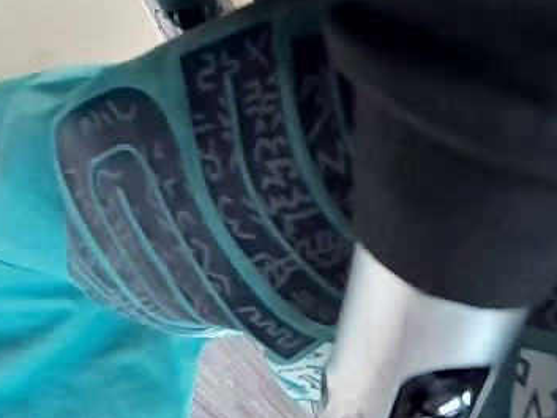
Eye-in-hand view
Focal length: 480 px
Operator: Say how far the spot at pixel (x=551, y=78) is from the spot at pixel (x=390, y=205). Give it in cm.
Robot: 2.6 cm
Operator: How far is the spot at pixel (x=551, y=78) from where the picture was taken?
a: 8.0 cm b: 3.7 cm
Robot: b
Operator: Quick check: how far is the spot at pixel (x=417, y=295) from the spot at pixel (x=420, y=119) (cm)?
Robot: 2.3 cm
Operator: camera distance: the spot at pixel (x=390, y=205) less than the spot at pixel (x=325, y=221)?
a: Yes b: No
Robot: a
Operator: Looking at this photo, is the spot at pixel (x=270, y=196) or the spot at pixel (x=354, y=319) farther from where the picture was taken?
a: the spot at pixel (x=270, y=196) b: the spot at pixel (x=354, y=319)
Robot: a
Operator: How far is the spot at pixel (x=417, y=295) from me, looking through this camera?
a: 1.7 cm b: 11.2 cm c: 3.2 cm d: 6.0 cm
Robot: d
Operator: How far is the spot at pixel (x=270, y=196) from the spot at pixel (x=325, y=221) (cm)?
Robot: 1.2 cm
